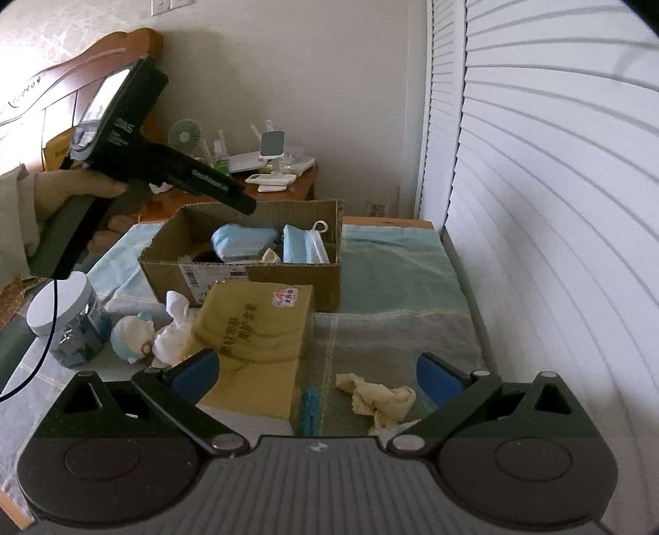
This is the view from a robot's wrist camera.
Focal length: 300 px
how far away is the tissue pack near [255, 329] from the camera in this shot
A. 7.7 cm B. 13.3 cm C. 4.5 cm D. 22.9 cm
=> D
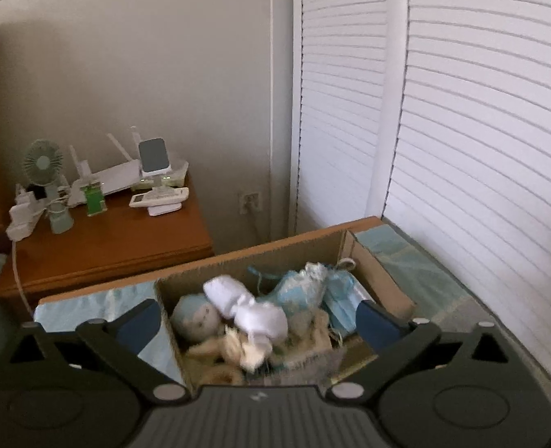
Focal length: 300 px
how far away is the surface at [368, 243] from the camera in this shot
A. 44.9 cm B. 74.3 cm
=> A
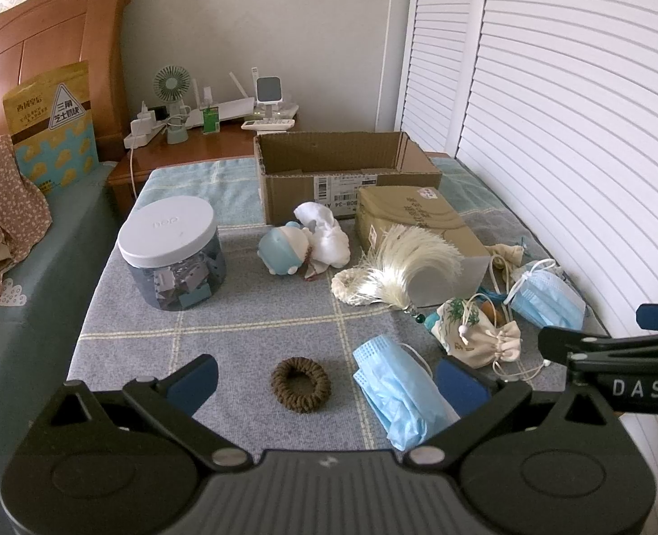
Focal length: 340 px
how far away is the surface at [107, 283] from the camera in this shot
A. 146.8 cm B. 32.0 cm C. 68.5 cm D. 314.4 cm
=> B
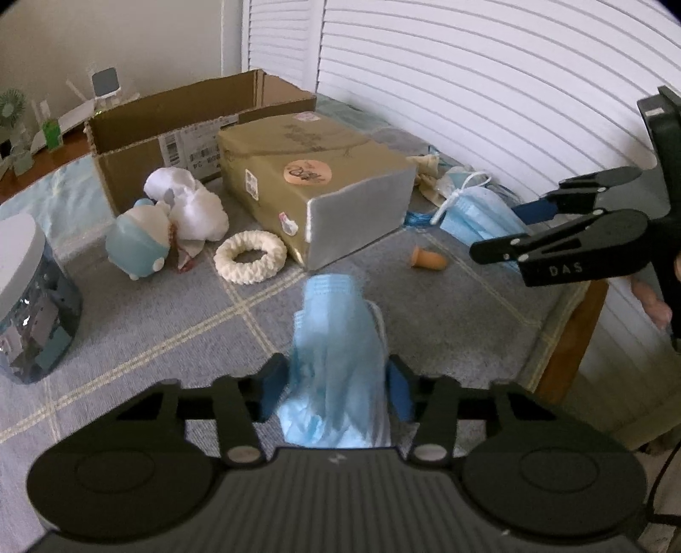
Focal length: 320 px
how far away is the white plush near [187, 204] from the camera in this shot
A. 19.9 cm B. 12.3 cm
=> A
